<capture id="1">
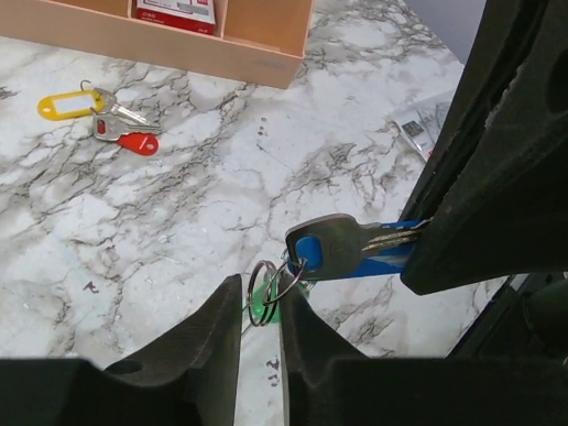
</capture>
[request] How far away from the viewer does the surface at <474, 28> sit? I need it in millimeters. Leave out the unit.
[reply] 620
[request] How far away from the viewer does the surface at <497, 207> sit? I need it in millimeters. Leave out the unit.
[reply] 92
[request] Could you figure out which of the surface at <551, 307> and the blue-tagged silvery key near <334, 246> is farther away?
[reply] surface at <551, 307>
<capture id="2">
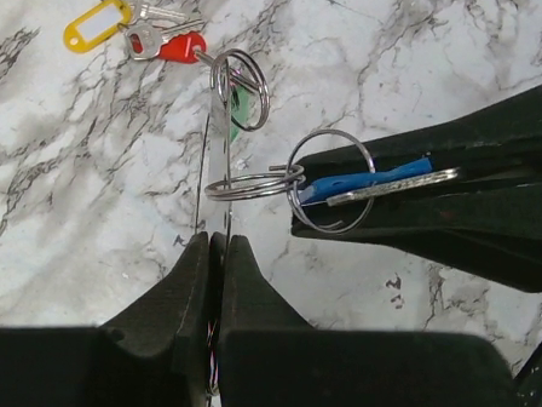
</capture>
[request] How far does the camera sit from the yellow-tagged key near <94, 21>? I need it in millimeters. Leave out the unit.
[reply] 303
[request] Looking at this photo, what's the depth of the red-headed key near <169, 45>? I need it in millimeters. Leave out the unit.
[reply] 307
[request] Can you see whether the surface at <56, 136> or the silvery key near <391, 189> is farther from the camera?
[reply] surface at <56, 136>
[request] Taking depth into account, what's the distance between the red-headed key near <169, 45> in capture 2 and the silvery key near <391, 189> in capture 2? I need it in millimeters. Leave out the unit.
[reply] 240
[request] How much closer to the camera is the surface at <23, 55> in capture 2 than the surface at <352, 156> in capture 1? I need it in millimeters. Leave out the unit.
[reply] 148
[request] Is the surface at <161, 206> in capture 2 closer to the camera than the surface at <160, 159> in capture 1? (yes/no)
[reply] Yes
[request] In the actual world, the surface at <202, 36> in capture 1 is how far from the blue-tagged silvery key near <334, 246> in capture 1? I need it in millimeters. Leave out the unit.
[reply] 324
